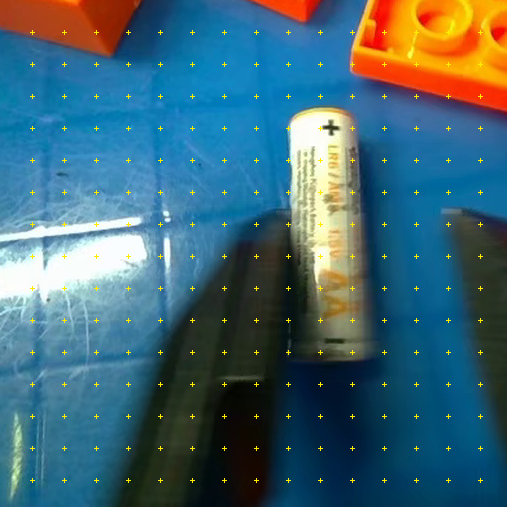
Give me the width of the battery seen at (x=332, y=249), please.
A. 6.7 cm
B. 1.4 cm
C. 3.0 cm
B.
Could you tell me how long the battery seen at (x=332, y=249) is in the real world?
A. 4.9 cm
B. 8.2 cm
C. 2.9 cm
A.
